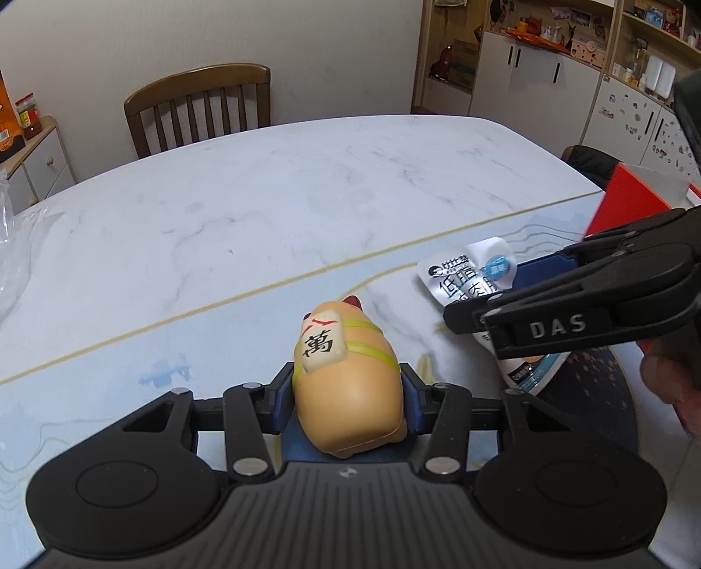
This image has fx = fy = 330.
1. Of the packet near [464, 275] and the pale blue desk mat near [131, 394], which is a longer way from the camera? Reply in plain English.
From the camera's viewpoint, the farther of the packet near [464, 275] and the pale blue desk mat near [131, 394] is the packet.
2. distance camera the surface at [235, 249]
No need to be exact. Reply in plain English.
The depth of the surface at [235, 249] is 25 cm.
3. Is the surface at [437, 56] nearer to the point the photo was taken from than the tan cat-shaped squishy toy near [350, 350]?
nope
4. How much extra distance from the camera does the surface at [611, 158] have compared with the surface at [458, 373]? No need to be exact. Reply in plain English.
The distance from the camera to the surface at [611, 158] minus the distance to the surface at [458, 373] comes out to 25 cm.
